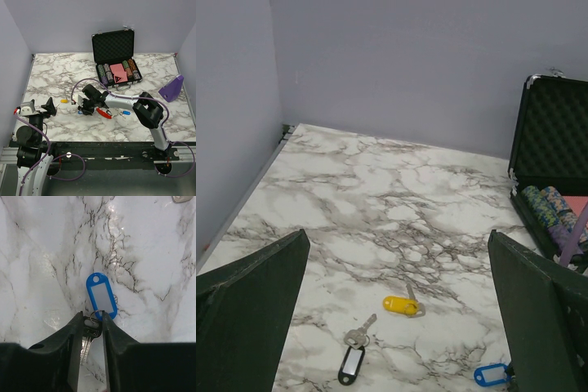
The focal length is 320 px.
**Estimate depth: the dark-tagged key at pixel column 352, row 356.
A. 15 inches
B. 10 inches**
A. 15 inches

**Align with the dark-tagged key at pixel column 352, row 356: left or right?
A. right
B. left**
B. left

